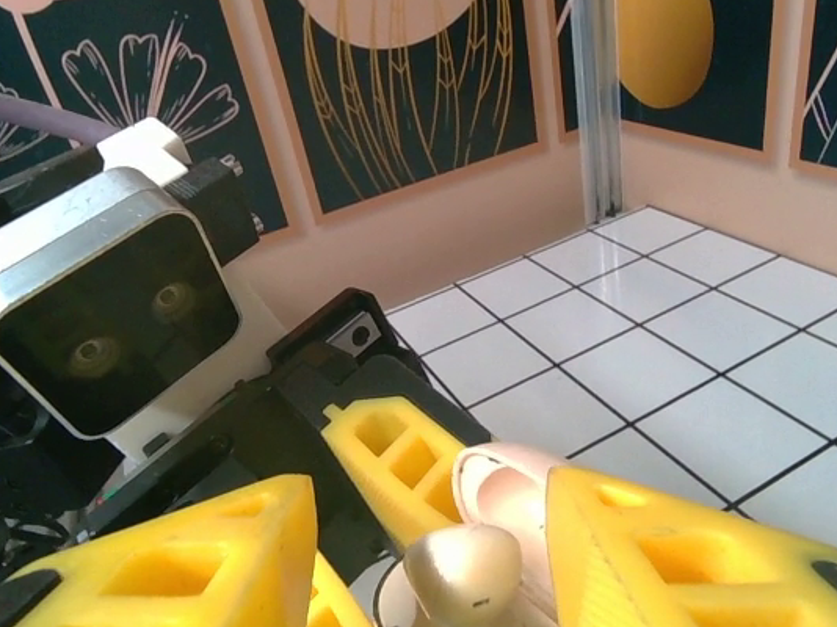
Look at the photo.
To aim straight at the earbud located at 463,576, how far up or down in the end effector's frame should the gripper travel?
Down by 0.3 inches.
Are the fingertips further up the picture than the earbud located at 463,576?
Yes.
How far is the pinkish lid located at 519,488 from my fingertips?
0.8 inches.
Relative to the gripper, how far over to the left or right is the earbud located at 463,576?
Right by 0.2 inches.
